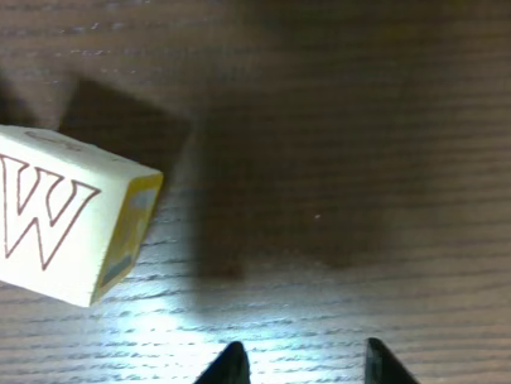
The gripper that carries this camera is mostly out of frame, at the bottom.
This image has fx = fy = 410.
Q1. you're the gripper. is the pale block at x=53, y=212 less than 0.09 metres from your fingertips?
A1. yes

